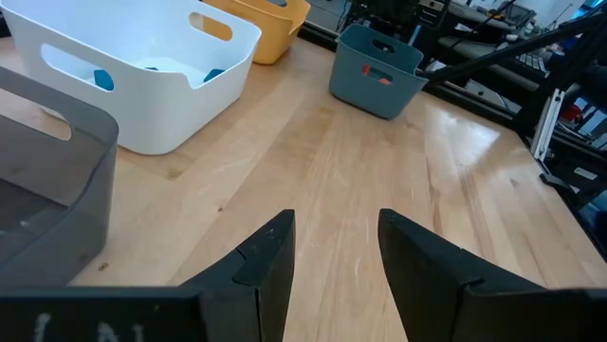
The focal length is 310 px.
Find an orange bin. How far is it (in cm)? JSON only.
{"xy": [279, 20], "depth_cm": 43.1}
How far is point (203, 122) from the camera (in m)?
0.298
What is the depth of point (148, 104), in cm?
22.2
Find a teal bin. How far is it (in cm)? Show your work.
Position in the image: (376, 84)
Endpoints: (336, 55), (417, 91)
Size in the image = √((417 − 336)² + (91 − 55)²) = 89 px
Real size ≈ 12.7 cm
Distance from the camera = focal length × real size / size in the image = 310 × 12.7 / 89 = 44.2 cm
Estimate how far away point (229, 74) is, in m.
0.303
